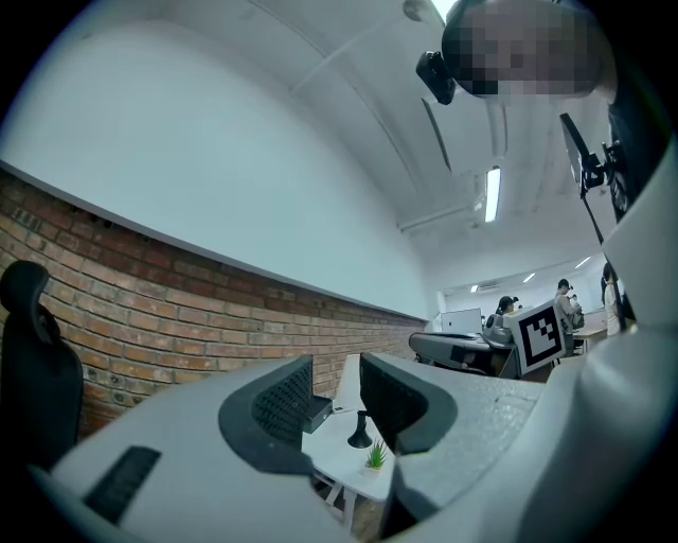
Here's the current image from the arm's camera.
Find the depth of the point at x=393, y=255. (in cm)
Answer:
197.8
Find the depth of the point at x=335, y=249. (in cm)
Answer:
103.8
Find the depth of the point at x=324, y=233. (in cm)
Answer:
98.6
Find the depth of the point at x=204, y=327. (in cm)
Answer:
50.7
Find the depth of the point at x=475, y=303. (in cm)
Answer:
400.6
